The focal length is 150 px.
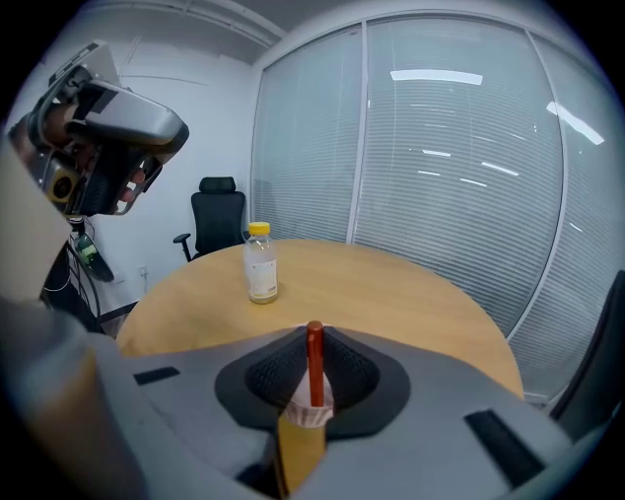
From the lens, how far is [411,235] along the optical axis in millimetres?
677

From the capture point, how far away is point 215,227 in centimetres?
129.5

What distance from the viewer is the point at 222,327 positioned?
9.21 inches

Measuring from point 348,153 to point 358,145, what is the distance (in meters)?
0.076

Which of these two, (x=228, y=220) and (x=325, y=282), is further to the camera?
(x=228, y=220)

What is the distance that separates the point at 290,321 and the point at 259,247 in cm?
16.0

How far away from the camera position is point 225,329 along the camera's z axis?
0.232m

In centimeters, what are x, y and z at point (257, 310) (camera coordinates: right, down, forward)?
(-11.7, 12.9, 29.6)

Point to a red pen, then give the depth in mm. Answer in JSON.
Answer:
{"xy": [315, 360], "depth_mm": 94}

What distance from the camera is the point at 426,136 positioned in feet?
1.650

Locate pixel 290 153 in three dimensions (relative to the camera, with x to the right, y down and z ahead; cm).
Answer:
(-17.0, -73.7, 101.5)

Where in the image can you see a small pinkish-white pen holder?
[309,412]

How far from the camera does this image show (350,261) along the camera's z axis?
0.604 m

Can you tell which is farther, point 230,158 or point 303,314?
point 230,158

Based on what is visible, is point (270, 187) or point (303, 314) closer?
point (303, 314)

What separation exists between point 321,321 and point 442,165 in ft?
2.692

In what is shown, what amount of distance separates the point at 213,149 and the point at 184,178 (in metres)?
0.402

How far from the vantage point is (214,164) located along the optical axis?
1.211 meters

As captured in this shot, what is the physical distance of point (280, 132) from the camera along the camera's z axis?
40.17 inches
